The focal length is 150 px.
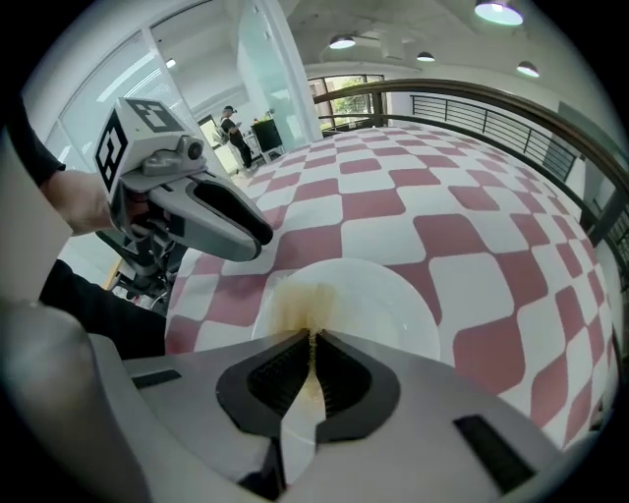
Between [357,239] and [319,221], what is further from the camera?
[319,221]

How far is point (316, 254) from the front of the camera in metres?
0.17

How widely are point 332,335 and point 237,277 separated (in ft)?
0.48

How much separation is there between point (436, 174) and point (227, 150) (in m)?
3.75

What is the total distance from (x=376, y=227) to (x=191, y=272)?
31.1cm

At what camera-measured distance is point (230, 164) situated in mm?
2740

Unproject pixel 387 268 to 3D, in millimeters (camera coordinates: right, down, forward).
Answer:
(64, 15, 124)

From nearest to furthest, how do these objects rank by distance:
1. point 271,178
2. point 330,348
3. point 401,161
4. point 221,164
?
point 330,348 → point 401,161 → point 271,178 → point 221,164

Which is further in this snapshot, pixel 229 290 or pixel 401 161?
pixel 401 161

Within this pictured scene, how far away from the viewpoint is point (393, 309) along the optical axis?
0.11 metres

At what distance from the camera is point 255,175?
427mm

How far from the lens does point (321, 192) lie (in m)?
0.25

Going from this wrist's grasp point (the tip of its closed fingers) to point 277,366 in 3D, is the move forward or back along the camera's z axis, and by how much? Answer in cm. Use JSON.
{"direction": "back", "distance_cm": 4.5}

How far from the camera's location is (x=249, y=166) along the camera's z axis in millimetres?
2700

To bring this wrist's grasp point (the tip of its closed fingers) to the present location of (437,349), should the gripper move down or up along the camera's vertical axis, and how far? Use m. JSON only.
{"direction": "down", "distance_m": 0.019}

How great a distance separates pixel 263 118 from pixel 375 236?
8.426 feet

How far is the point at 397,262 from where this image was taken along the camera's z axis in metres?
0.14

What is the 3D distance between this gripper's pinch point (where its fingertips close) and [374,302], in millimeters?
58

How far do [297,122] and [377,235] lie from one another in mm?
1641

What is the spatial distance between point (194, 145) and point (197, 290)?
196mm

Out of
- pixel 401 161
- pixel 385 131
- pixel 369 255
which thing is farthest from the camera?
pixel 385 131

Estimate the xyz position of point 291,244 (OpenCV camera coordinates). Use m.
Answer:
(-0.032, -0.011, 0.191)

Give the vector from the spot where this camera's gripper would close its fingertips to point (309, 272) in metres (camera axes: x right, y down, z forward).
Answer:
(0.000, -0.033, 0.040)

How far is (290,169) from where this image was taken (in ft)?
1.19

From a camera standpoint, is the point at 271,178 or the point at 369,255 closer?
the point at 369,255

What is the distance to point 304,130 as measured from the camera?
3.847 feet

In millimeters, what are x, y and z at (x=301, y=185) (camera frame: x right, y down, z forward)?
(-30, -138, 286)
